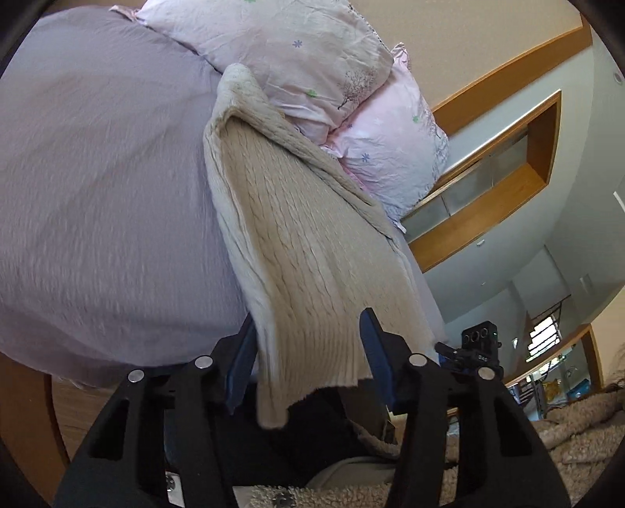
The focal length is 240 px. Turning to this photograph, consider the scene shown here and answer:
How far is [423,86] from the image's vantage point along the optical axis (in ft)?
1.911

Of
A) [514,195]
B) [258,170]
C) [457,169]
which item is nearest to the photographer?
[258,170]

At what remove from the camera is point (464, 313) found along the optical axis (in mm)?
3402

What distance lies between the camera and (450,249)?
1763 mm

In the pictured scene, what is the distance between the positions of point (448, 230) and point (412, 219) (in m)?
0.344

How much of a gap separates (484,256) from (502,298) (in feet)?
6.543

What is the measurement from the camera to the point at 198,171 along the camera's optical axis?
0.481ft

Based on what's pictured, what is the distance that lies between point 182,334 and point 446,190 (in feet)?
6.233

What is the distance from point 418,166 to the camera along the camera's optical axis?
63.8cm

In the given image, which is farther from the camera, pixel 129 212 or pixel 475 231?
pixel 475 231

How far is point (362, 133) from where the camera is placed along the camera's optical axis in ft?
1.767

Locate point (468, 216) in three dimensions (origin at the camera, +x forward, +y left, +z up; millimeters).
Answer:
(1704, -1316, 335)

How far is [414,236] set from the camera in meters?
2.014

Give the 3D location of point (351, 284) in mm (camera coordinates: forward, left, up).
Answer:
(229, -38, -27)

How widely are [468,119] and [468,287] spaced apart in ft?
8.129

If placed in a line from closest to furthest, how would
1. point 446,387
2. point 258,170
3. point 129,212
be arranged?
point 446,387
point 129,212
point 258,170

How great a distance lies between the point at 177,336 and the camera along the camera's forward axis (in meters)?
0.092

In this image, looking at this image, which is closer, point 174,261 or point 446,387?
point 446,387

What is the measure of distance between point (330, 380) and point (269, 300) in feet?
0.239

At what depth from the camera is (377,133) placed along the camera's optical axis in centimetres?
53.8

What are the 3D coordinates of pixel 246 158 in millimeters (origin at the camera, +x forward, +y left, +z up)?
(198, 58, 87)

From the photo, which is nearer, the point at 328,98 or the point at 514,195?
the point at 328,98

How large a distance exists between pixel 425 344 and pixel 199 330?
36.7 cm
